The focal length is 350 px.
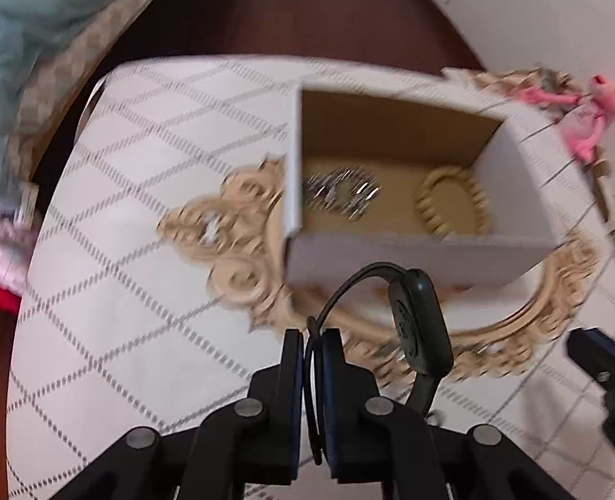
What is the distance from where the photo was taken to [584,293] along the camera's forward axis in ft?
0.852

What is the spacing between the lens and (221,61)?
0.341 meters

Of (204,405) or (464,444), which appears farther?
(204,405)

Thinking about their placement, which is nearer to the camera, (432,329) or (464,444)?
(464,444)

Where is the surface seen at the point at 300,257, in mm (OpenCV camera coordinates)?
(-4, 4, 189)

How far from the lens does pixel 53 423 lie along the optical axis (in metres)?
0.165

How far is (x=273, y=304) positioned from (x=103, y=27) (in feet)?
1.772

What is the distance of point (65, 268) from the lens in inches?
8.47

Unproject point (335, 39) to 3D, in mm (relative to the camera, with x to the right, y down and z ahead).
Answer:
(109, -832, 1199)

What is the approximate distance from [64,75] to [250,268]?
16.23 inches

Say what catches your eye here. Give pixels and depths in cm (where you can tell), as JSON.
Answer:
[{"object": "gold beaded bracelet", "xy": [451, 203]}, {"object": "open white box", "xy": [420, 254], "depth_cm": 19.0}, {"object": "silver bracelet", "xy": [343, 194]}, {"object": "black watch", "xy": [420, 322], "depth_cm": 10.8}]

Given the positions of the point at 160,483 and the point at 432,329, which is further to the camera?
the point at 432,329

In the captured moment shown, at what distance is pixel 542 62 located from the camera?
79.9cm

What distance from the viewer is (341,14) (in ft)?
4.357

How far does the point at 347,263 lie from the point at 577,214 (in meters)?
0.306

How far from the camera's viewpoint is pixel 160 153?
10.73 inches

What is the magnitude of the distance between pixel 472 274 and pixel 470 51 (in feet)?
4.687

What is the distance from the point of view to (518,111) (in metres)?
0.376
